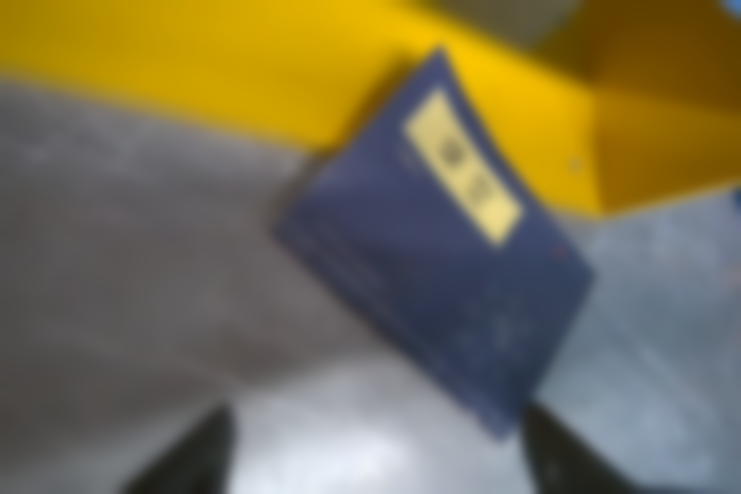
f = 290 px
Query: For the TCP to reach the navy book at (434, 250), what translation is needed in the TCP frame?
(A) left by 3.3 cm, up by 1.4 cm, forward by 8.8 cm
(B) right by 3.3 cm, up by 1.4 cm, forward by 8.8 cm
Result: B
